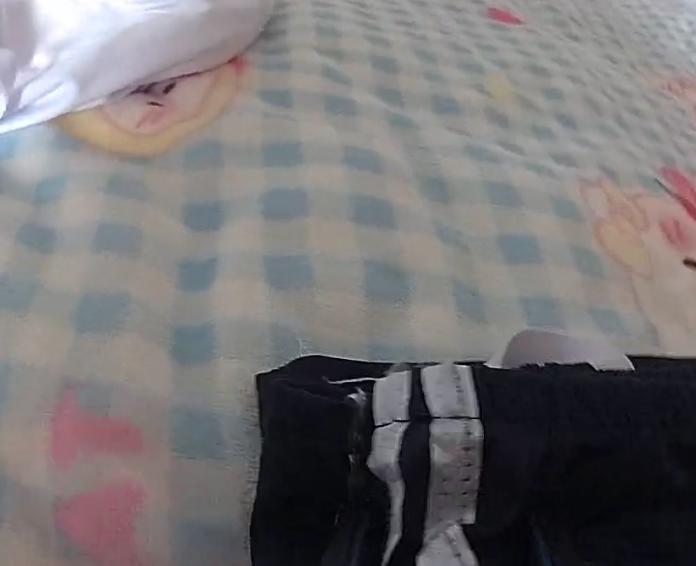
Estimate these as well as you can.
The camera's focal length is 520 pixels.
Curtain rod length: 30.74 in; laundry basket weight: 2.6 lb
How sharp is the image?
Somewhat soft and blurry
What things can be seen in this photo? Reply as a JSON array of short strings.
["checked cartoon-print blanket", "black fabric item with white stripes", "shiny white item"]
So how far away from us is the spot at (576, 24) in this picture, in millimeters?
Around 499 mm.
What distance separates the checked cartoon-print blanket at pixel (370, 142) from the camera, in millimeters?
Around 216 mm.
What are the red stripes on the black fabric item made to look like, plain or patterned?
The stripes are white, not red.
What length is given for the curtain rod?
30.74 in
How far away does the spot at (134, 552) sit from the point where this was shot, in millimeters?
Around 98 mm.
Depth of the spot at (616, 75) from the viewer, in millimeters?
Around 402 mm.
